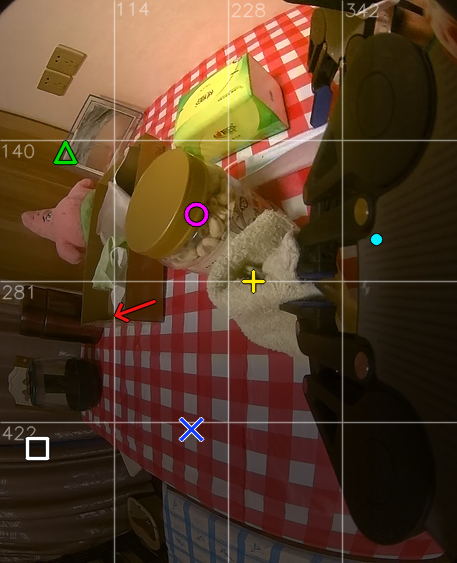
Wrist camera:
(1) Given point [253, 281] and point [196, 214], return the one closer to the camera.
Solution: Point [253, 281].
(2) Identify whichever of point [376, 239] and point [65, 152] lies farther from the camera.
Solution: Point [65, 152].
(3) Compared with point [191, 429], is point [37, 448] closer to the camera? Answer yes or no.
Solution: No.
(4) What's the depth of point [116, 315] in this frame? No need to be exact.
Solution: 486 mm.
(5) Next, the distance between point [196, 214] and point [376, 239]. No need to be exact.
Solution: 141 mm.
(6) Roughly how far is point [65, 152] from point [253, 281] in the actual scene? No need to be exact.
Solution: 676 mm.
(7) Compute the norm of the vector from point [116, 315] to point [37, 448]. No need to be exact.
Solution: 1299 mm.
